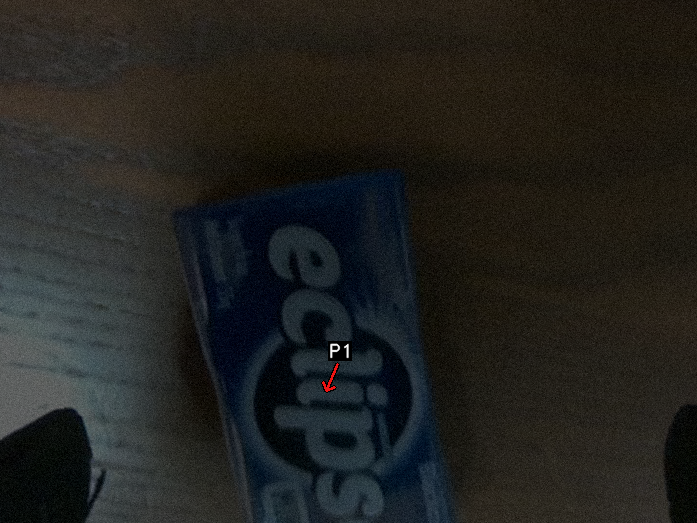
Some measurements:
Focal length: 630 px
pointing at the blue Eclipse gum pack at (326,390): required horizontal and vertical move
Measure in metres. left 0.007, then up 0.002
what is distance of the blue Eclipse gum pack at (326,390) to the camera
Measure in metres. 0.106
